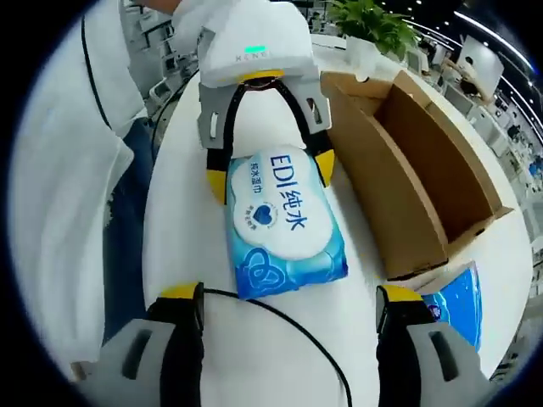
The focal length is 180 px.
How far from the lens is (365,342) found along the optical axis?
0.134 m

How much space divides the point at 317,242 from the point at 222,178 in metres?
0.112

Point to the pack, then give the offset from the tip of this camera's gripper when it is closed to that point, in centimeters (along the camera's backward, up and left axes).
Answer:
(283, 223), offset (-0.2, 4.3, 1.1)

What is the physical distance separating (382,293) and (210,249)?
17.0 centimetres

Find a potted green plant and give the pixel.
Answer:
(369, 26)

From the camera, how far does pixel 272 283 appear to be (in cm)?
12.3

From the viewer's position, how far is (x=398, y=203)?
5.38 inches

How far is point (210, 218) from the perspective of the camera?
0.656 ft

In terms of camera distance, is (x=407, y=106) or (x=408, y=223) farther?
(x=407, y=106)

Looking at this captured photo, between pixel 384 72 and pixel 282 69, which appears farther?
pixel 384 72

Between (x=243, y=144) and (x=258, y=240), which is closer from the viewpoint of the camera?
(x=258, y=240)

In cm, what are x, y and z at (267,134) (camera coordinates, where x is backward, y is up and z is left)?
(-26.8, 11.5, 2.5)

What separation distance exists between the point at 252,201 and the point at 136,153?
0.202m

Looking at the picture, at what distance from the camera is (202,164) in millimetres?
239

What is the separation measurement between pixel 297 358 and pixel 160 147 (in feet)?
1.248

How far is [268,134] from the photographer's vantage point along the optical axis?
0.268 m

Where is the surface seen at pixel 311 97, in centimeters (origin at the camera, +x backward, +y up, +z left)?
(-13.7, 9.8, -2.5)

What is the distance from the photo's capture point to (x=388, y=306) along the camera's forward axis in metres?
0.076

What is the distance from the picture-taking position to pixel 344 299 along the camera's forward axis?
0.159m
